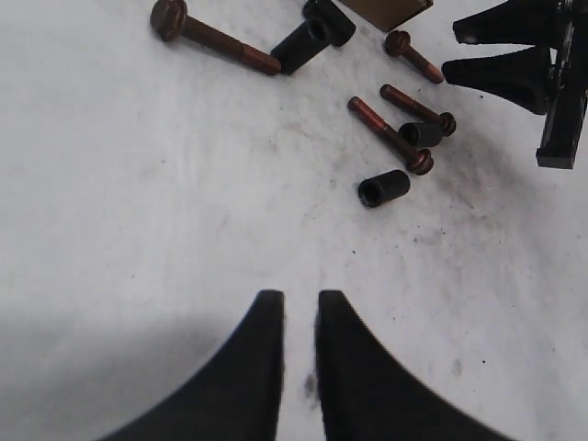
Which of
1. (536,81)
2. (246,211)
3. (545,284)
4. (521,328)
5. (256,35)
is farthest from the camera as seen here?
(545,284)

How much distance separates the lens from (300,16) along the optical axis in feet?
0.952

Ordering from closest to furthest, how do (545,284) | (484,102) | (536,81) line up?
(536,81) < (545,284) < (484,102)

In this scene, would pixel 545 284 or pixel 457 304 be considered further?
pixel 545 284

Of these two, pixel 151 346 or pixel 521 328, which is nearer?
pixel 151 346

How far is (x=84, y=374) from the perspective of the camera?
0.147 meters

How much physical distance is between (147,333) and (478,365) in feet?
0.744

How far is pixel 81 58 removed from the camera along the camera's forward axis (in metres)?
0.181

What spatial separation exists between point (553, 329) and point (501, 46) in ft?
1.073

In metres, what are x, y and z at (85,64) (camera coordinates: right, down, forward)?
(-0.083, -0.054, 0.181)

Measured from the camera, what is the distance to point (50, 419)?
0.137 meters

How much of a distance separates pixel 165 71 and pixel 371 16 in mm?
196

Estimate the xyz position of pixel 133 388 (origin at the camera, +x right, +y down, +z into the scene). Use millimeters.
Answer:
(-55, 64, 155)

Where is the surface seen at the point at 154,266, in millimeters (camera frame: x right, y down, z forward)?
(-53, 25, 173)

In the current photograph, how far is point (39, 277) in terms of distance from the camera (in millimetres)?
147

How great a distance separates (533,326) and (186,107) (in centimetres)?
32.3

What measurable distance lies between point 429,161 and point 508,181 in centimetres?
16.0

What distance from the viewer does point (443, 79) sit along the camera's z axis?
39.3 cm

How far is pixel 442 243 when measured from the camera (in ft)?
1.040

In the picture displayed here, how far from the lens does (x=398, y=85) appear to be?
0.348m

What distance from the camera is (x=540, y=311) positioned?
1.262 feet

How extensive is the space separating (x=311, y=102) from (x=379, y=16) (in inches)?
4.72

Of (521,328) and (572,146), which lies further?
(521,328)
